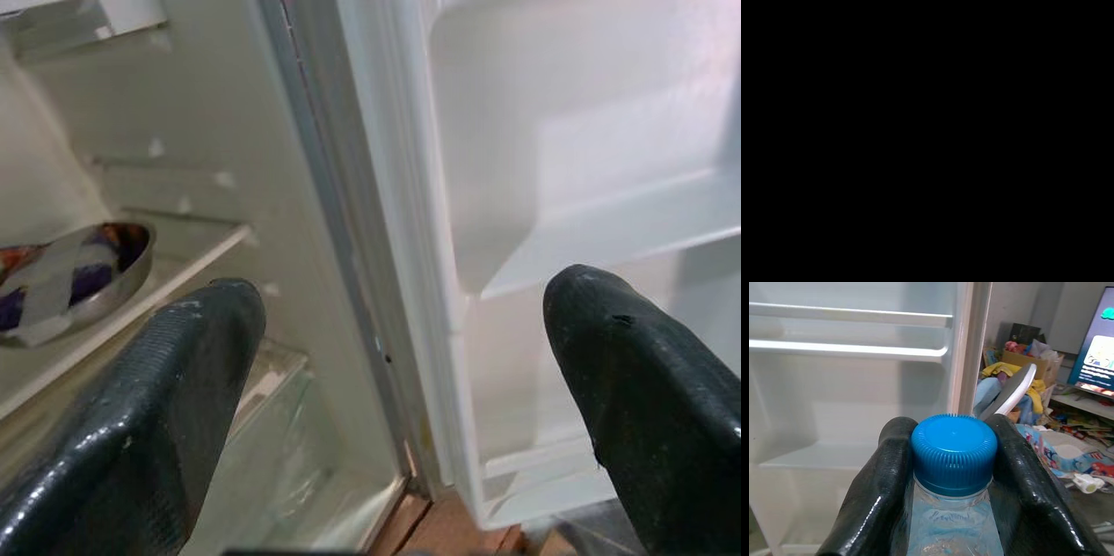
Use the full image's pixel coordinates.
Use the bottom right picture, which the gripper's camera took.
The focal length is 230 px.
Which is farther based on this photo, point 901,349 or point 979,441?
point 901,349

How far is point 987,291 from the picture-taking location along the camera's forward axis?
1.046 feet

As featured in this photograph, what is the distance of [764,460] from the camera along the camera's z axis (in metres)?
0.41

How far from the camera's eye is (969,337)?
33.0 cm

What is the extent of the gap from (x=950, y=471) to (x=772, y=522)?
0.56 m

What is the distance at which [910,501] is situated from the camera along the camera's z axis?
69mm

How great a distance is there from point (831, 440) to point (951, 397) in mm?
262

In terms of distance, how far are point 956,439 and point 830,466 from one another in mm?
389

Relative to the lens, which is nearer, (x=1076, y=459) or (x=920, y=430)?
(x=920, y=430)

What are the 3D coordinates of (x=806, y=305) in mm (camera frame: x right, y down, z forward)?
(-175, -156, 329)

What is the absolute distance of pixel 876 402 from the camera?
0.41 m

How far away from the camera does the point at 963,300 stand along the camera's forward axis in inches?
10.61

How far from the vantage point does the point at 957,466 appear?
6.9 cm

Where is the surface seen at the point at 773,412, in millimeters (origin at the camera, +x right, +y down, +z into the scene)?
(-282, -7, 418)

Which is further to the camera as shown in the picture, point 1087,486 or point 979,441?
point 1087,486

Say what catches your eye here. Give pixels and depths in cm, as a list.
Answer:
- blue cap (954, 454): 7.0 cm

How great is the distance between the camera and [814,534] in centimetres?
56.2

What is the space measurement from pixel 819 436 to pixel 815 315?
23.5 cm
